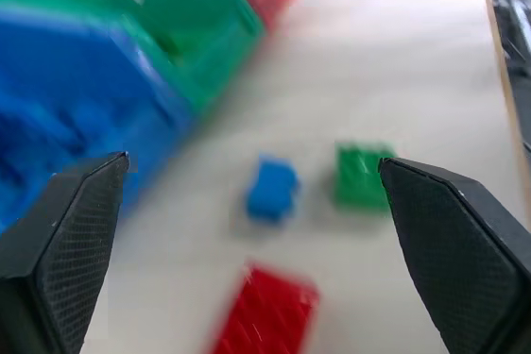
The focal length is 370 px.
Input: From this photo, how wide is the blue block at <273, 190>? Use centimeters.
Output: 2.3 cm
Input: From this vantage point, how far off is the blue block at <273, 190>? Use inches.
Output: 7.8 in
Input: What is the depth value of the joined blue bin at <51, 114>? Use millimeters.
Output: 245 mm
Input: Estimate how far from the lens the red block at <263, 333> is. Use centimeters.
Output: 14.0 cm
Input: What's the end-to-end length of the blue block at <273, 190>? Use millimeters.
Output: 37 mm
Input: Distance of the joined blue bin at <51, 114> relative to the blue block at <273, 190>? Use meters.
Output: 0.155 m
